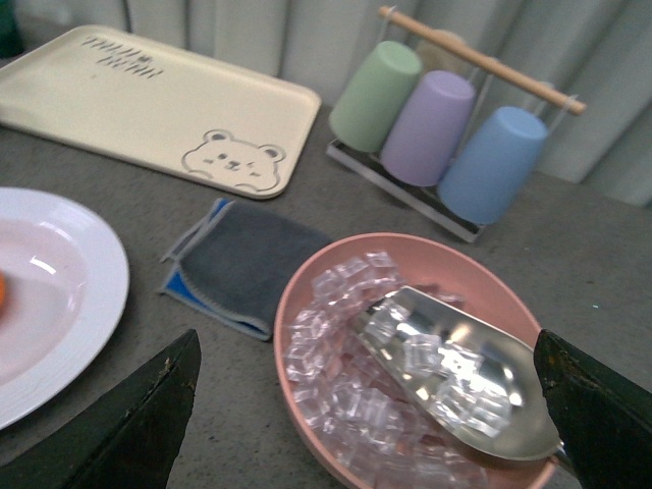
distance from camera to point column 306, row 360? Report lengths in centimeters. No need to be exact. 28 centimeters
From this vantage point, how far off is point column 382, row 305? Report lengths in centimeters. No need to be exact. 30 centimeters
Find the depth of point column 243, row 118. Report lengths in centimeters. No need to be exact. 56 centimeters
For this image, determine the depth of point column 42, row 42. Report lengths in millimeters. 589 millimeters
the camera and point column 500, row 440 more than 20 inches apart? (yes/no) no
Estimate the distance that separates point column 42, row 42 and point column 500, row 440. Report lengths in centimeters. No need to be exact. 75 centimeters
